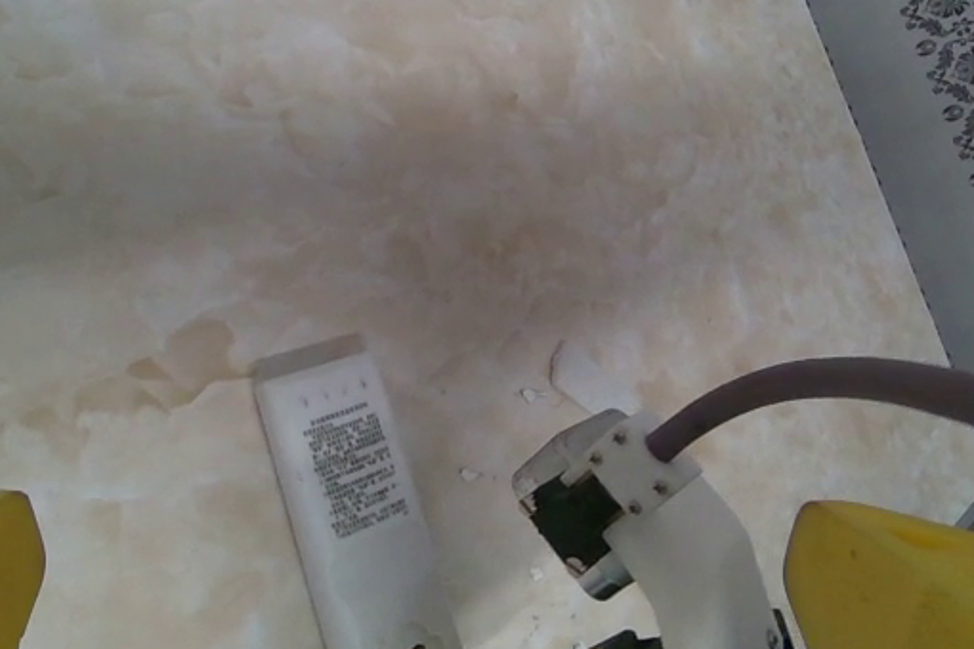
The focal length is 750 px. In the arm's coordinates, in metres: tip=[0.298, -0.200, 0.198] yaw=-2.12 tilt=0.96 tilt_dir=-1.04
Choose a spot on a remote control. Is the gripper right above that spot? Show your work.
Remote control: at (354, 512)
Where the gripper would land: (87, 533)
Gap right in the picture ≈ 0.086 m
Gap up in the picture ≈ 0.009 m
Picture right, in the arm's axes = (cos(yaw), sin(yaw)) = (cos(-2.12), sin(-2.12)) = (-0.522, -0.853)
Picture up, in the arm's axes = (-sin(yaw), cos(yaw)) = (0.853, -0.522)
Move = gap right * picture right + gap up * picture up = 0.086 * (-0.522, -0.853) + 0.009 * (0.853, -0.522) = (-0.037, -0.078) m
Target = tip + move = (0.298, -0.200) + (-0.037, -0.078) = (0.261, -0.278) m
Distance to move = sqrt((-0.037)^2 + (-0.078)^2) = 0.086 m
Lined up (within 0.02 m)? 0.086 >= 0.02, so no
